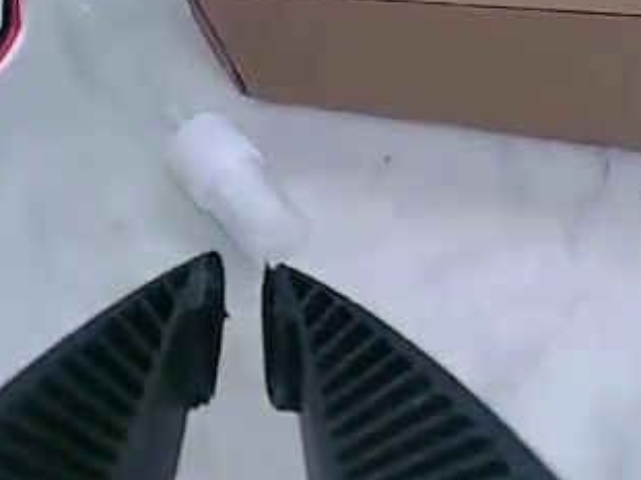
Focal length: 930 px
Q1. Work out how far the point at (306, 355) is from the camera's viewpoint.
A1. Maybe 11.9 centimetres.

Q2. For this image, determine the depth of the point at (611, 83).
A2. I'd say 20.9 centimetres.

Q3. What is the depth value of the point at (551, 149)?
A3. About 23.9 centimetres from the camera.

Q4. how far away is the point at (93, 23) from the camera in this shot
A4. I'd say 30.2 centimetres.

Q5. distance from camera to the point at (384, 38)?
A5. Roughly 22.4 centimetres.

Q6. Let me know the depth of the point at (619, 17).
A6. I'd estimate 19.0 centimetres.

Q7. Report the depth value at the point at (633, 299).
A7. 21.6 centimetres from the camera.

